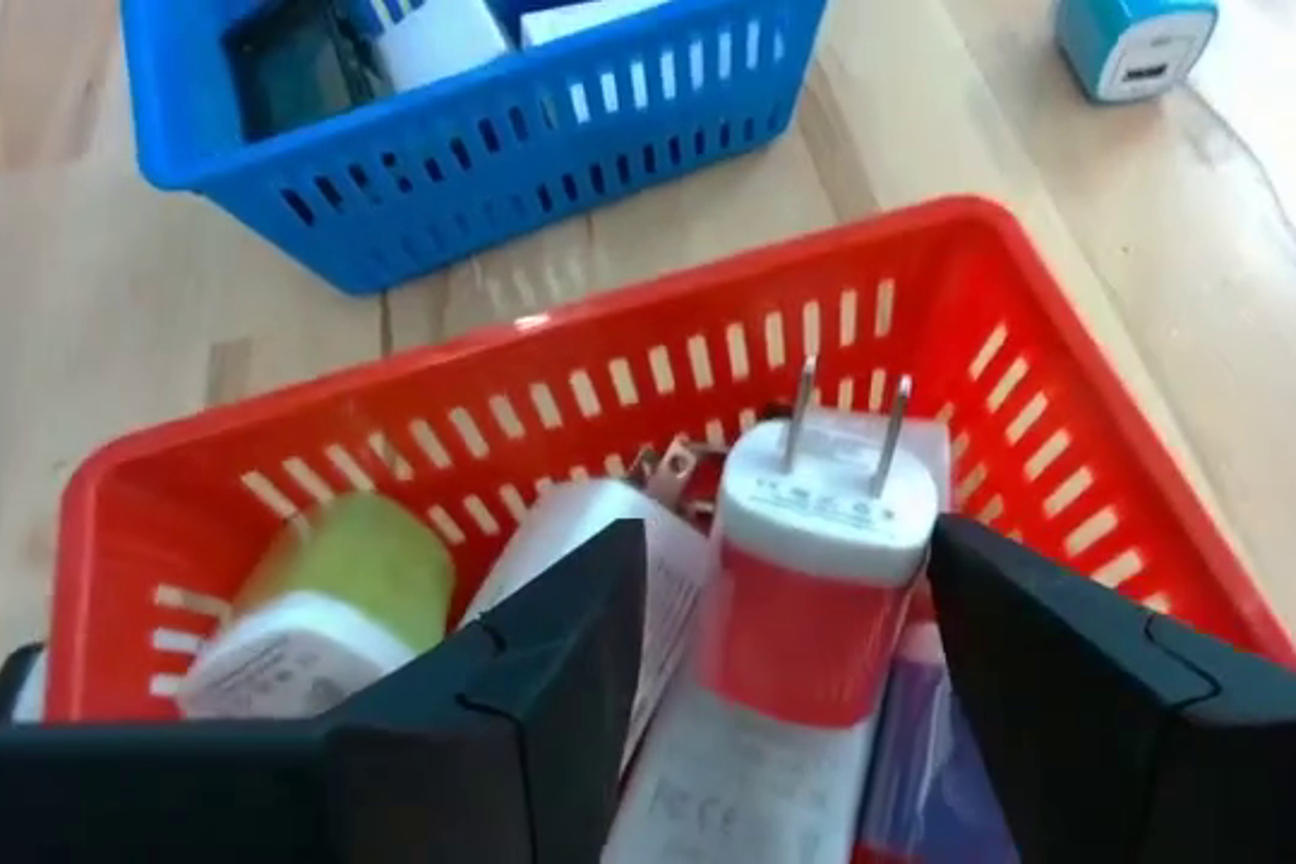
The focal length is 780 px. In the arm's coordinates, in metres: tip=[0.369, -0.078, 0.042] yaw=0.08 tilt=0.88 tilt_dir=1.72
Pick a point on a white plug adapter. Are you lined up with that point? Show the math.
White plug adapter: pixel (793, 598)
Going straight down, the gripper lands at: (805, 557)
Offset right in the image ≈ -0.001 m
Offset up in the image ≈ -0.006 m
Image right, in the arm's axes = (cos(yaw), sin(yaw)) = (cos(0.08), sin(0.08)) = (0.997, 0.080)
Image up, in the arm's axes = (-sin(yaw), cos(yaw)) = (-0.080, 0.997)
Move = offset right · image right + offset up · image up = -0.001 · (0.997, 0.080) + (-0.006) · (-0.080, 0.997) = (-0.001, -0.006) m
Target = tip + move = (0.369, -0.078) + (-0.001, -0.006) = (0.368, -0.084) m
Distance to move = √((-0.001)² + (-0.006)²) = 0.006 m
Lined up (within 0.02 m)? 0.006 < 0.02, so yes
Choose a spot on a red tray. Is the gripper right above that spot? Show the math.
Red tray: pixel (1095, 502)
Going straight down, the gripper lands at: (805, 557)
Offset right in the image ≈ 0.046 m
Offset up in the image ≈ 0.012 m
Image right, in the arm's axes = (cos(yaw), sin(yaw)) = (cos(0.08), sin(0.08)) = (0.997, 0.080)
Image up, in the arm's axes = (-sin(yaw), cos(yaw)) = (-0.080, 0.997)
Move = offset right · image right + offset up · image up = 0.046 · (0.997, 0.080) + 0.012 · (-0.080, 0.997) = (0.045, 0.016) m
Target = tip + move = (0.369, -0.078) + (0.045, 0.016) = (0.414, -0.062) m
Distance to move = √(0.045² + 0.016²) = 0.048 m
Lined up (within 0.02 m)? 0.048 ≥ 0.02, so no
